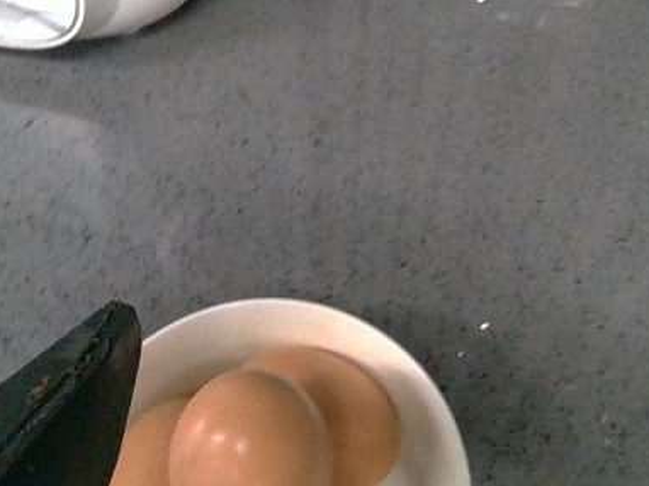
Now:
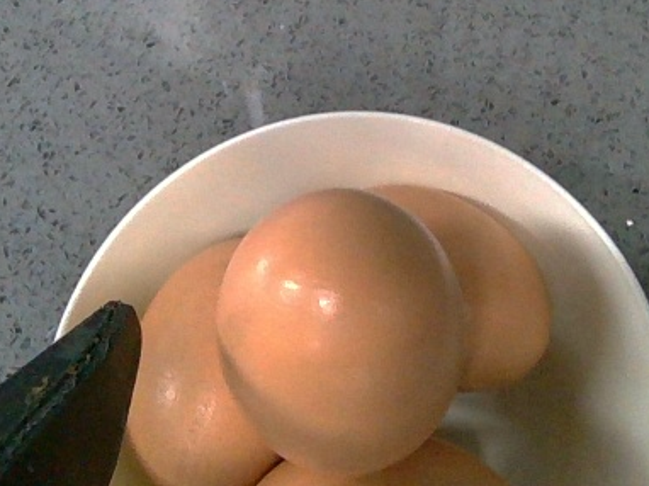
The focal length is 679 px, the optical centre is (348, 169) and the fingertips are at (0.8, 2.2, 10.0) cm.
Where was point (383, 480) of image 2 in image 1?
out of view
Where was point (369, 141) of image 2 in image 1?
[266, 319]
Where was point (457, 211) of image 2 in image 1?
[331, 368]
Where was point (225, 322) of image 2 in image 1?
[173, 467]
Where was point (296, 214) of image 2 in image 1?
[218, 395]
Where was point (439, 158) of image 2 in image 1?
[319, 328]
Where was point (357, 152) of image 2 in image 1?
[257, 326]
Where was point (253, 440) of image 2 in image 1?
out of view
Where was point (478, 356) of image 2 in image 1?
[344, 473]
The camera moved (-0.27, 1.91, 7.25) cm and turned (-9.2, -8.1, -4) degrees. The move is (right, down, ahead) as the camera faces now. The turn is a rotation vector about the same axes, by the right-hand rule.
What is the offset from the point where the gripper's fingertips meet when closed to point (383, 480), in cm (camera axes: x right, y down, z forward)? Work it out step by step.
Same point in image 1: out of view, so can't triangulate
Depth ≈ 12.2 cm
Right of the camera = (x - centre x) × depth / focal length = (383 - 348) × 12.2 / 679 = 0.6 cm
Down from the camera = (y - centre y) × depth / focal length = (480 - 169) × 12.2 / 679 = 5.6 cm
Offset = (right, down, depth) - fingertips = (0.6, 5.6, 12.2) - (0.8, 2.2, 10.0) = (-0.2, 3.4, 2.2) cm
Between the fingers? no
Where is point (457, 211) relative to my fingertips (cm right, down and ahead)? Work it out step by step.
Same point in image 1: (331, 368)
Lens distortion: small
Corrected for the turn = (331, 368) rotated by (9.2, 8.1, 4) degrees = (417, 256)
Shift in y = 256 - 211 = 45 px
Pixels from centre = 256 - 169 = 87 px
Depth = (focal length × move down - pixels from centre × move ahead) / shift = (679 × 1.91 - 87 × 7.25) / 45 = (1296.89 - 630.75) / 45 = 666.14 / 45 = 14.8 cm
Right of the camera = (x - centre x) × depth / focal length = (457 - 348) × 14.8 / 679 = 2.4 cm
Down from the camera = (y - centre y) × depth / focal length = (211 - 169) × 14.8 / 679 = 0.9 cm
Offset = (right, down, depth) - fingertips = (2.4, 0.9, 14.8) - (0.8, 2.2, 10.0) = (1.6, -1.3, 4.8) cm
Between the fingers? no
